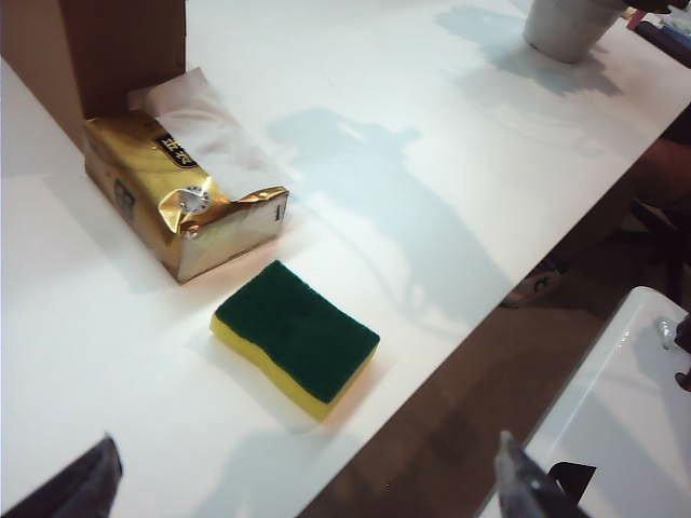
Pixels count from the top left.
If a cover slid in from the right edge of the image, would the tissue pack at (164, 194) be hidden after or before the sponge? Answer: after
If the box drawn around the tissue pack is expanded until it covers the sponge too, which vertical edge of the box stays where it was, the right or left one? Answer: left
